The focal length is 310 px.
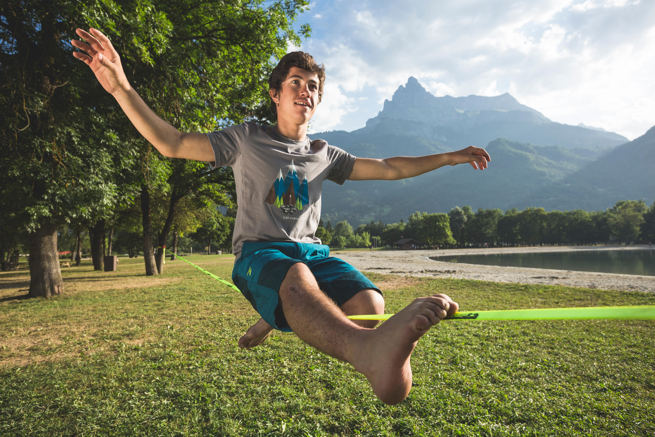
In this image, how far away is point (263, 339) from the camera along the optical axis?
3.04 m

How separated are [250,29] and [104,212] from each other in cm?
710

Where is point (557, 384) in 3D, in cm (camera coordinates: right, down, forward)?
(319, 230, 432)

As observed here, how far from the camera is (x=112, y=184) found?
929 cm

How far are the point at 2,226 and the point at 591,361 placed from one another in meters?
22.8

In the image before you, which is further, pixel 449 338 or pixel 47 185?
pixel 47 185

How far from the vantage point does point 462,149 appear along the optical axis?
237cm

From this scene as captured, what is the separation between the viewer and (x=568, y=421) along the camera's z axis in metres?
3.42

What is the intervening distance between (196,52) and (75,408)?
877 cm

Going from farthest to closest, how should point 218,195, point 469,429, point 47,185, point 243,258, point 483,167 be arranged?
1. point 218,195
2. point 47,185
3. point 469,429
4. point 483,167
5. point 243,258

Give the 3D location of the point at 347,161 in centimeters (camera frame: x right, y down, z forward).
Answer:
(18, -52, 280)

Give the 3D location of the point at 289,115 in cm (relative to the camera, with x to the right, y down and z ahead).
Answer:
(-30, -81, 246)

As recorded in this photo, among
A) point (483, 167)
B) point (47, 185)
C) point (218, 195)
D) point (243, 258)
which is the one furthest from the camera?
point (218, 195)

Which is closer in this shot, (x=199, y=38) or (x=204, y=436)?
(x=204, y=436)

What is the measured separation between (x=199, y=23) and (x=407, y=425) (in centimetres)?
1125

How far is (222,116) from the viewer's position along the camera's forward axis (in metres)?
10.6

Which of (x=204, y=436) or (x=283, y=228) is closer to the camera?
(x=283, y=228)

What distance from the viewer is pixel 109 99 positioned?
9352 mm

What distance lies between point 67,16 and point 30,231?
19.2 ft

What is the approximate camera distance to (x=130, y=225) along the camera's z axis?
2552 centimetres

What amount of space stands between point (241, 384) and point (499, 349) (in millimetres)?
4686

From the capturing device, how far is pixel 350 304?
1980 mm

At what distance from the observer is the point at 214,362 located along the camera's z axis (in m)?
4.97
